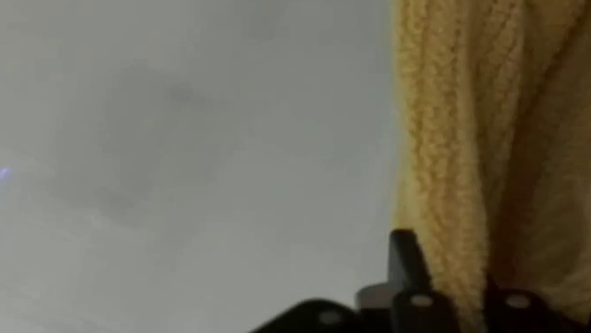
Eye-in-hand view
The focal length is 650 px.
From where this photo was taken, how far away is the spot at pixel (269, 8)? I'd estimate 1.32 m.
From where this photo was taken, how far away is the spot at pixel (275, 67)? I'd estimate 1.30 m.
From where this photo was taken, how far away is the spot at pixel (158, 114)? I'd estimate 1.23 m.
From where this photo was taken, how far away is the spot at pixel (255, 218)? I'd estimate 1.22 m.
